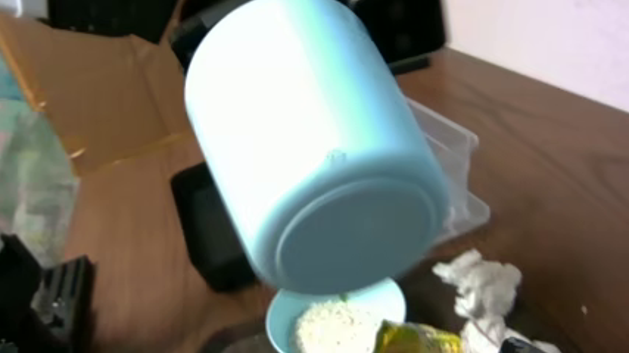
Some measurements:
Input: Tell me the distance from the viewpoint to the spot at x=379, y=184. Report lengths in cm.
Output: The camera is 12.5 cm from the spot at x=379, y=184.
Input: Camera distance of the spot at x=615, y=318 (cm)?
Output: 41.0 cm from the camera.
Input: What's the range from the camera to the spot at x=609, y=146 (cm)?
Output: The depth is 61.4 cm.
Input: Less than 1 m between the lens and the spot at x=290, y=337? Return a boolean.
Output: True
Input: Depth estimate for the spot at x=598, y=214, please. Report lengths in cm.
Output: It's 51.9 cm away.
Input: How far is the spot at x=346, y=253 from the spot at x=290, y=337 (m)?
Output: Just about 0.324 m.
